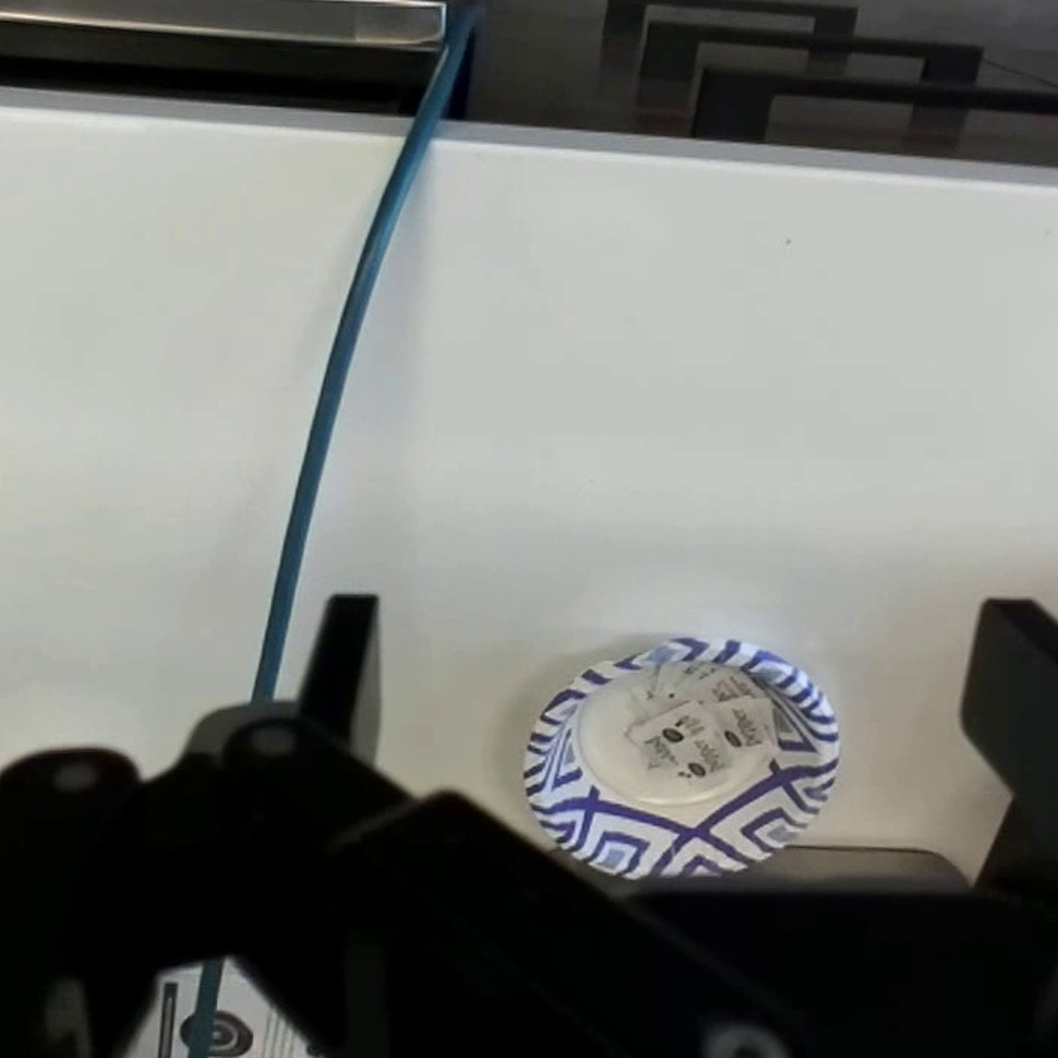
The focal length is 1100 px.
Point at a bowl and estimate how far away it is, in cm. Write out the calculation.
Position in the image: (646, 841)
Endpoints: (524, 766), (838, 747)
Size in pixels = sqrt((838 - 524)**2 + (766 - 747)**2) = 315 px
True size ~ 14.8 cm
Depth = focal length * true size / size in pixels = 1100 * 14.8 / 315 = 51.7 cm
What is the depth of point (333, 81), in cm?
46.0
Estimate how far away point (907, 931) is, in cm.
9.1
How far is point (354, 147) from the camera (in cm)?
42.1
